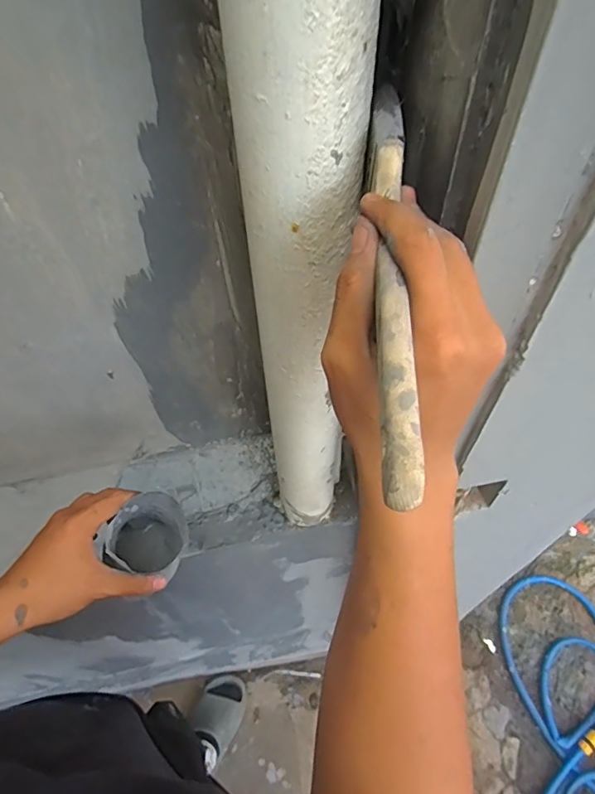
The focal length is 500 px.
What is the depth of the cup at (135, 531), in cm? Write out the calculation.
Edge pixels: (94, 539), (188, 539)
True size parallel to the image plane ~ 9.2 cm
Size in the image = 188 - 94 = 94 px
Depth = focal length * true size / size in the image = 500 * 9.2 / 94 = 48.9 cm
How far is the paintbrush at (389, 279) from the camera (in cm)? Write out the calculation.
Edge pixels: (381, 87), (407, 511)
True size parallel to the image plane ~ 18.7 cm
Size in the image = sqrt((407 - 381)**2 + (511 - 87)**2) = 425 px
Depth = focal length * true size / size in the image = 500 * 18.7 / 425 = 22.0 cm
